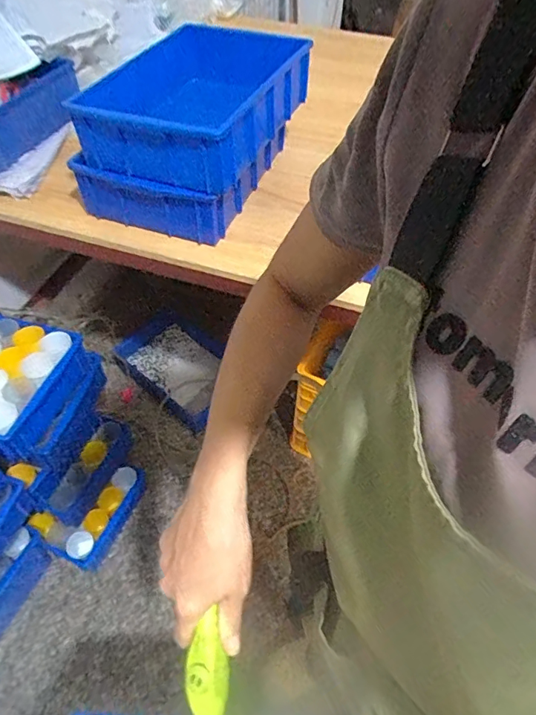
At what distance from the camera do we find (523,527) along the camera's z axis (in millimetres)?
179

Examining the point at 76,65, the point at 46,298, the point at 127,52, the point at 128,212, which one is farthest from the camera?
the point at 46,298

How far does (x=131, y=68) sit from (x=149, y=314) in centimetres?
85.6

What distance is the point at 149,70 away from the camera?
832mm

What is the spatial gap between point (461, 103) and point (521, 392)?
0.136 metres

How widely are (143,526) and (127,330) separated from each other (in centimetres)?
62.3

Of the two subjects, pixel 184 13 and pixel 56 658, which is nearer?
pixel 56 658

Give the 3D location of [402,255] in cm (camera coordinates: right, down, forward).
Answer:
(7.0, -5.3, 23.9)

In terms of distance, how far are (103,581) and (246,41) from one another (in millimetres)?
1280

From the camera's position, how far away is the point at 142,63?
0.829 meters

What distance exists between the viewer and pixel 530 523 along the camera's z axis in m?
0.177

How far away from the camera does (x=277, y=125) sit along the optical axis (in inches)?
32.55

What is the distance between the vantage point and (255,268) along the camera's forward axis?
0.796m

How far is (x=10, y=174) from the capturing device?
0.868 meters

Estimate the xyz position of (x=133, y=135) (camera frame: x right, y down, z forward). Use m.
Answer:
(-0.198, -0.325, 0.675)

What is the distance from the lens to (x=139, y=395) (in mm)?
1463

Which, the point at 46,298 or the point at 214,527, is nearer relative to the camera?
the point at 214,527

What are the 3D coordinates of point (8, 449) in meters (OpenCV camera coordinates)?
(-0.504, 0.178, 0.896)

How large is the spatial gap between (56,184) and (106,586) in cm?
95.0

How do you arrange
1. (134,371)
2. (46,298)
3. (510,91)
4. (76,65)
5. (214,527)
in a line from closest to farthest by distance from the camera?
1. (510,91)
2. (214,527)
3. (76,65)
4. (46,298)
5. (134,371)

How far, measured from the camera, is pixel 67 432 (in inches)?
40.39

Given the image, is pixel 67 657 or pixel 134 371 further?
pixel 134 371

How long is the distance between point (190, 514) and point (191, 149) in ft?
1.806
